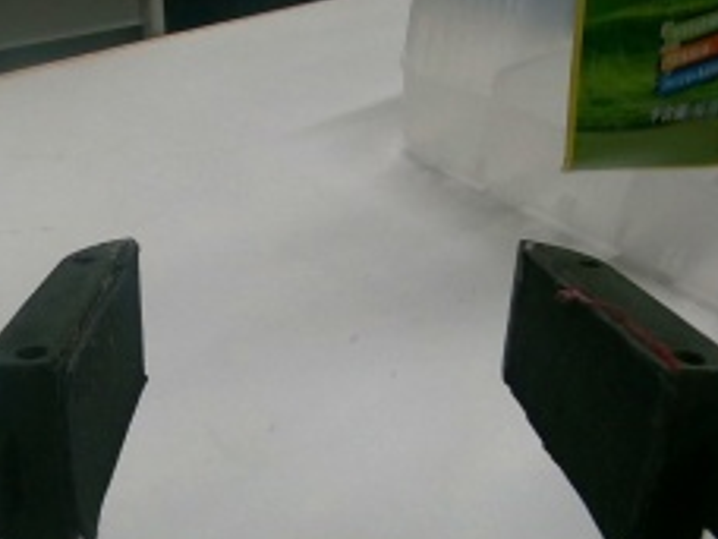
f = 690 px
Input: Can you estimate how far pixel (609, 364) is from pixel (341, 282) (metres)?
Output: 0.213 metres
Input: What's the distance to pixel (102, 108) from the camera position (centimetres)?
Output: 40.5 centimetres
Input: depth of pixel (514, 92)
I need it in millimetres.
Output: 370 millimetres
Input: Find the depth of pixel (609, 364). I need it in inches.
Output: 3.3 inches
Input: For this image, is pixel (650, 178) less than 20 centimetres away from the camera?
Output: no
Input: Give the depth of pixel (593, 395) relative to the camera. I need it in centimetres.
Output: 8.8 centimetres
